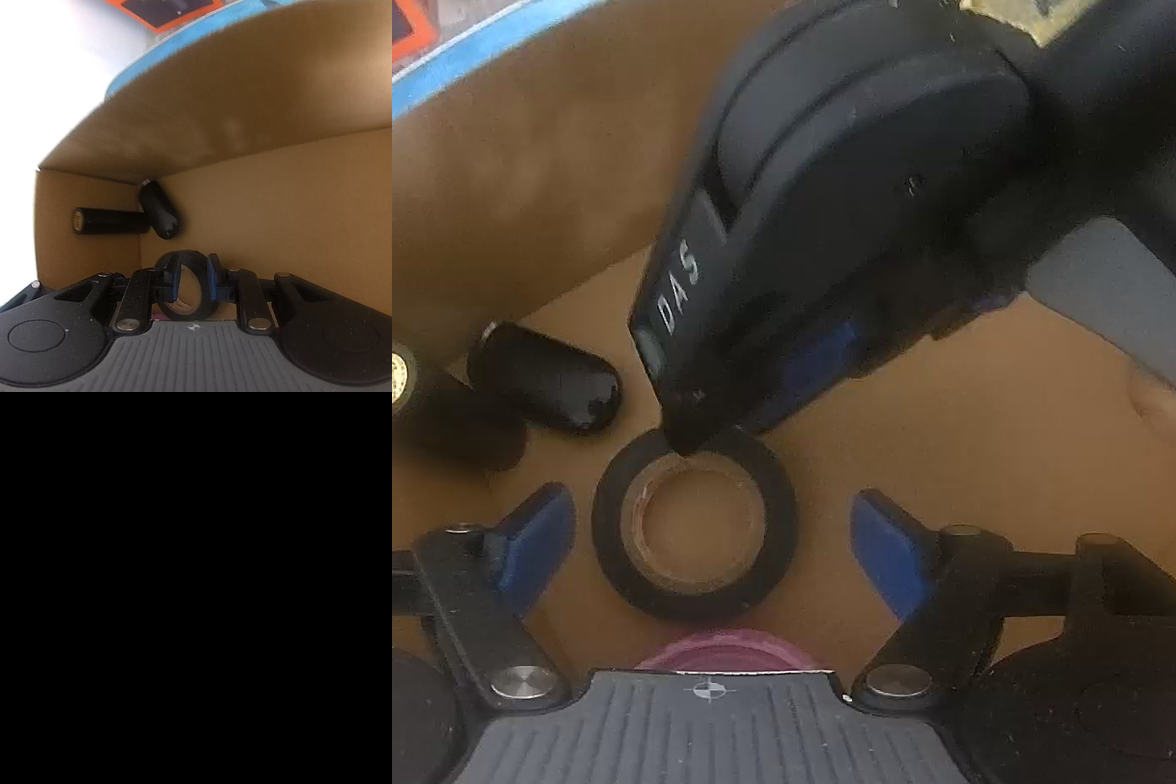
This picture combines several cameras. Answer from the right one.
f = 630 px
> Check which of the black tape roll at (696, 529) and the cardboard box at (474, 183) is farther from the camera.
the black tape roll
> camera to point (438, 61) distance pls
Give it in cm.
27.2 centimeters
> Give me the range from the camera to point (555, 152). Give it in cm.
17.2 centimeters
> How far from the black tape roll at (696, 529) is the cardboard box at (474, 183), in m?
0.128 meters
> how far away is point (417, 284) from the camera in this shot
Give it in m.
0.178 meters
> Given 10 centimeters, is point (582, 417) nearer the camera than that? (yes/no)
no
